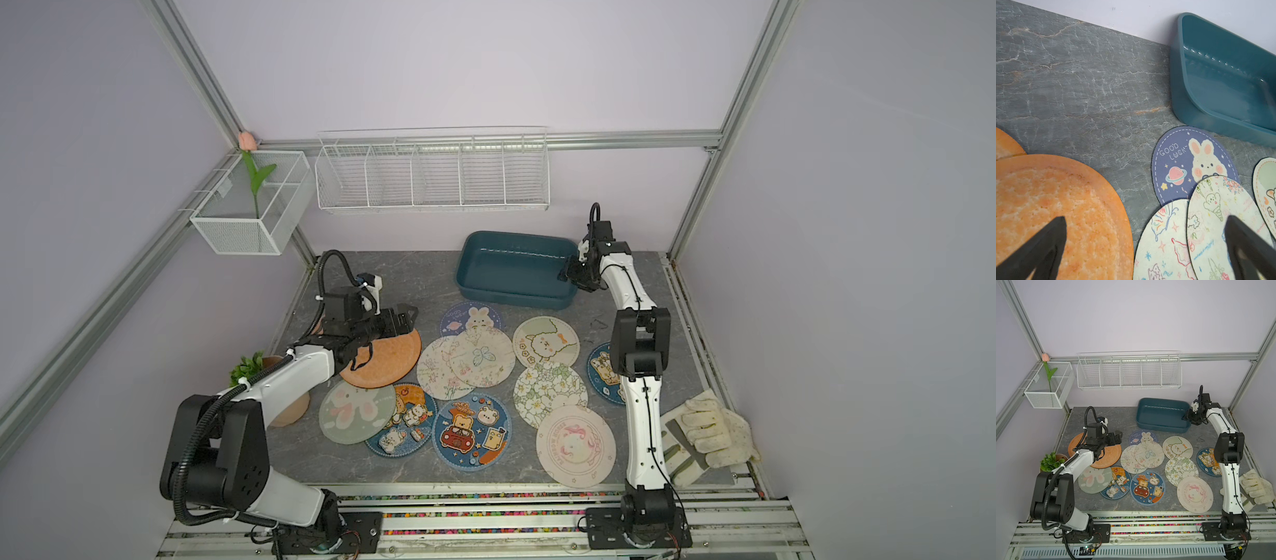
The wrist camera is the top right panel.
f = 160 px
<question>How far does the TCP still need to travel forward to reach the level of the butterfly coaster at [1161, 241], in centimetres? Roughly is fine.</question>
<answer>7 centimetres ahead.</answer>
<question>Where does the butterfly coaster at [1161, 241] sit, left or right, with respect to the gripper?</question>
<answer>From what I can see, right.</answer>
